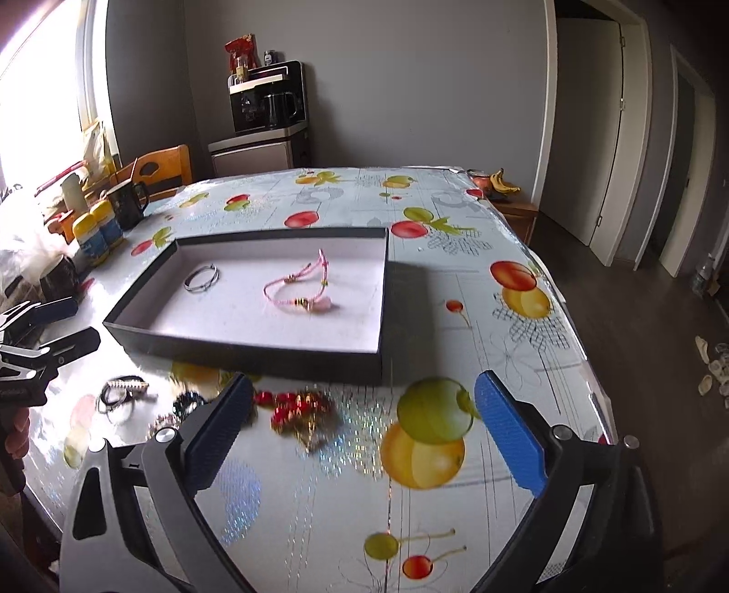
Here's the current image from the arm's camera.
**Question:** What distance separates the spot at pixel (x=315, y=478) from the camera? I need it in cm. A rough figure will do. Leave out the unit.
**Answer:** 15

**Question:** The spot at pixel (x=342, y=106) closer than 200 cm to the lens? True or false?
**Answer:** true

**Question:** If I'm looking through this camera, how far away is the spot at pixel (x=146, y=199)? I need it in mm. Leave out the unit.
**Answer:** 520

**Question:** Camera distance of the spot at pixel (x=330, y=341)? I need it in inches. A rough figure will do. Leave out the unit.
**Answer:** 9

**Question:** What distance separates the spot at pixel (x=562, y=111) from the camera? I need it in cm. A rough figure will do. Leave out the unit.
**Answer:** 118

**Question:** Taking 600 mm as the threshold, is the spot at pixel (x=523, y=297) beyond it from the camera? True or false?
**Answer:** false

